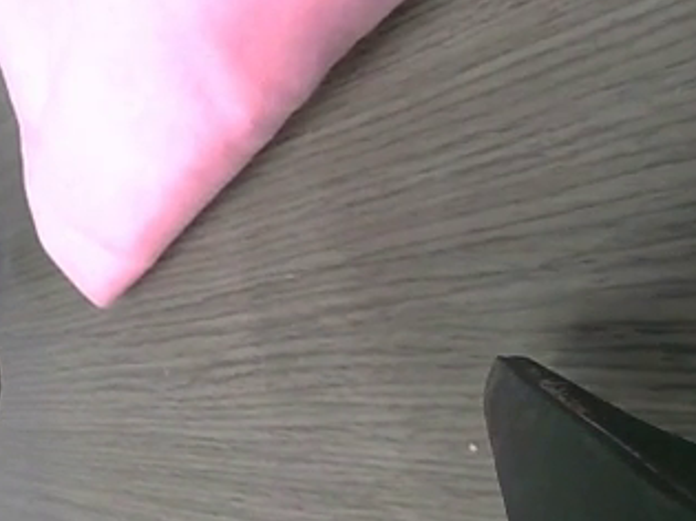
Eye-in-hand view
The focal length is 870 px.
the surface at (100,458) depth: 11.8 inches
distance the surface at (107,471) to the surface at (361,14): 7.9 inches
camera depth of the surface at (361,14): 6.3 inches
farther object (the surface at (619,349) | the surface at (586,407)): the surface at (619,349)
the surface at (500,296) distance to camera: 6.5 inches
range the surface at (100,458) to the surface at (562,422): 8.7 inches
